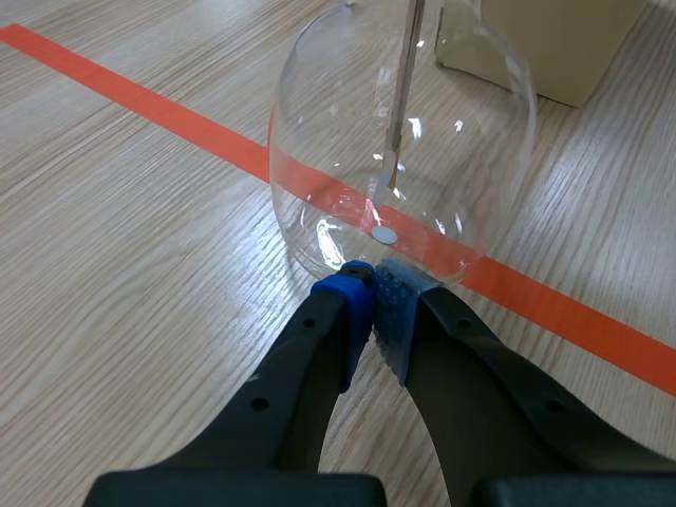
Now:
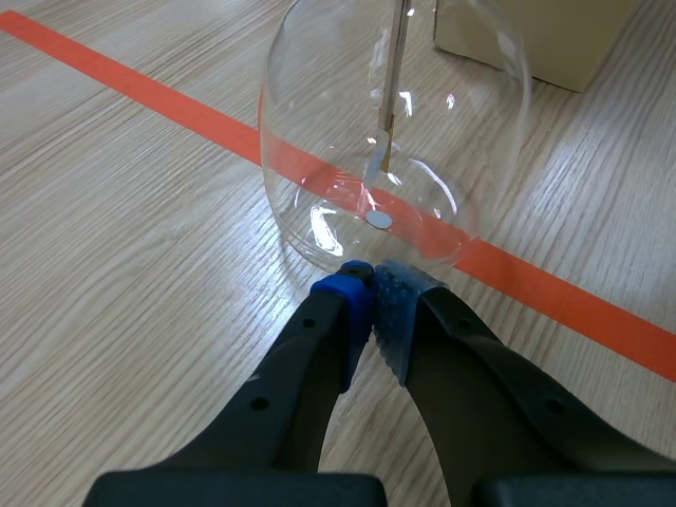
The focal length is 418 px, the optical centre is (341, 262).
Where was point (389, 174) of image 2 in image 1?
[394, 190]
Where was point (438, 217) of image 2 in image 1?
[443, 232]
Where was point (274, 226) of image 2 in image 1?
[280, 242]
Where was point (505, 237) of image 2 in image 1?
[508, 252]
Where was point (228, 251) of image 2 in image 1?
[236, 268]
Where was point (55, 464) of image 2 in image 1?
[66, 483]
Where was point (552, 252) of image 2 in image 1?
[555, 268]
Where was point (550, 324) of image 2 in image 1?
[555, 340]
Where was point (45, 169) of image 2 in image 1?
[52, 184]
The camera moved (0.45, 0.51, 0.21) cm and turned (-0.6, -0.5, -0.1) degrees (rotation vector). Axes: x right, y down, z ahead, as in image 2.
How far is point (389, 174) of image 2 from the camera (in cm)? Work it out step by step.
Same point in image 1: (394, 190)
Lens distortion: small
Corrected for the turn = (394, 190) rotated by (0.6, 0.5, 0.1) degrees = (398, 185)
Disparity in y = 185 − 174 = 11 px
Pixels from centre = 185 − 262 = -77 px
Depth = (focal length × move down − pixels from centre × move ahead) / disparity = (418 × 0.51 − (-77) × 0.21) / 11 = (213.18 − (-16.17)) / 11 = 229.35 / 11 = 20.8 cm
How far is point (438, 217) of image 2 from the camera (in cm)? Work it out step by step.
Same point in image 1: (443, 232)
Lens distortion: small
Corrected for the turn = (443, 232) rotated by (0.6, 0.5, 0.1) degrees = (447, 228)
Disparity in y = 228 − 217 = 11 px
Pixels from centre = 228 − 262 = -34 px
Depth = (focal length × move down − pixels from centre × move ahead) / disparity = (418 × 0.51 − (-34) × 0.21) / 11 = (213.18 − (-7.14)) / 11 = 220.32 / 11 = 20.0 cm
